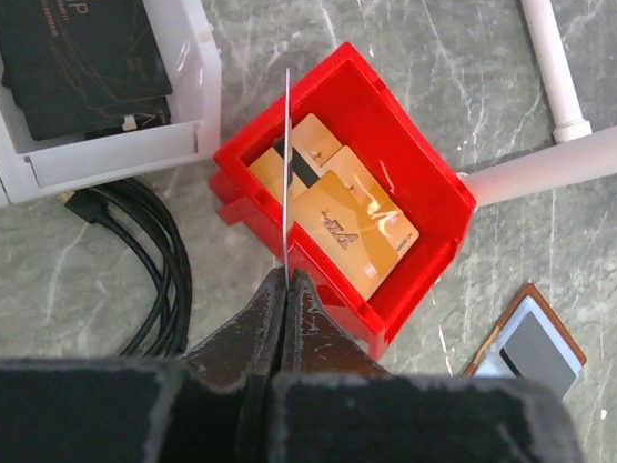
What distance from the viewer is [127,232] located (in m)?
0.304

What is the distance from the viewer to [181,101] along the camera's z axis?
30.7 cm

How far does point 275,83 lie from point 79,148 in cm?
15.8

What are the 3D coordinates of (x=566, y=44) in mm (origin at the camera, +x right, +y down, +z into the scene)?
(282, -204, 513)

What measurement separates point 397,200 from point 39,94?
254mm

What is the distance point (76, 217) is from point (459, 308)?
308 millimetres

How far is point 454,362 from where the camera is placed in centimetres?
40.6

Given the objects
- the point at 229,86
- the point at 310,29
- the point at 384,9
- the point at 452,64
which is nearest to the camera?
the point at 229,86

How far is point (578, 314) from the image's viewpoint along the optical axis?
0.475 m

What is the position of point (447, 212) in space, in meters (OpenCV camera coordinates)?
(0.101, -0.014, 0.346)

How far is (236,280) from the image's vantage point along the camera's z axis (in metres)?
0.335

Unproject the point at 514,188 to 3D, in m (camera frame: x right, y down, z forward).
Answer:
(0.135, -0.029, 0.313)

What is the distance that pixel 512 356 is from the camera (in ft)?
1.374

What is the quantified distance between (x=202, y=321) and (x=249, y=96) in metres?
0.165

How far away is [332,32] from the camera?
38.8 centimetres

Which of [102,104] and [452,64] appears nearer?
[102,104]

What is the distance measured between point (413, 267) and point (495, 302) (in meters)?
0.119

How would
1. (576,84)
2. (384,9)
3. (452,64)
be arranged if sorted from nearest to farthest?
1. (384,9)
2. (452,64)
3. (576,84)

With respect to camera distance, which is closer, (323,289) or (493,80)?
(323,289)

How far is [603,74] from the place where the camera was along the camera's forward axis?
535 millimetres

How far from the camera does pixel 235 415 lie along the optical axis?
0.046m

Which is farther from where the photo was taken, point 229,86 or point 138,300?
point 229,86

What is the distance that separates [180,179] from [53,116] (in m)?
0.084
